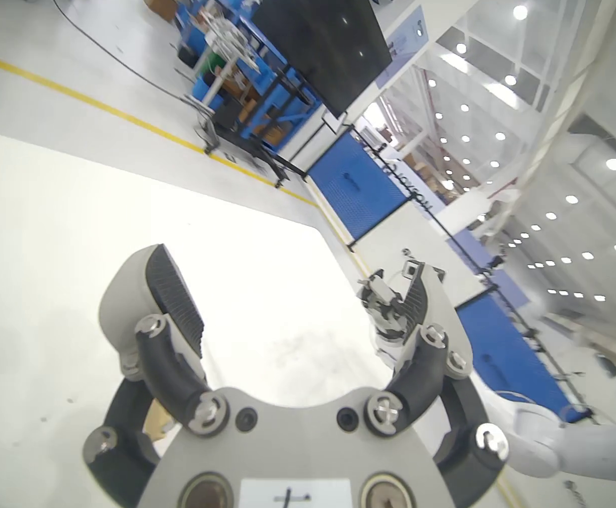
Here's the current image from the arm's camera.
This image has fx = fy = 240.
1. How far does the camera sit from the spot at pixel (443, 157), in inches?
Roughly 250.9 in.
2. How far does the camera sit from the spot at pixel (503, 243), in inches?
Roughly 247.3 in.
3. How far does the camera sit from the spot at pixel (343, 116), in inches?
Roughly 116.9 in.
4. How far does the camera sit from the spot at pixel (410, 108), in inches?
Roughly 254.6 in.
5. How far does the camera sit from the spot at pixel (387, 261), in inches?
Roughly 128.9 in.
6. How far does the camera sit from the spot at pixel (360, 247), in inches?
Roughly 137.2 in.
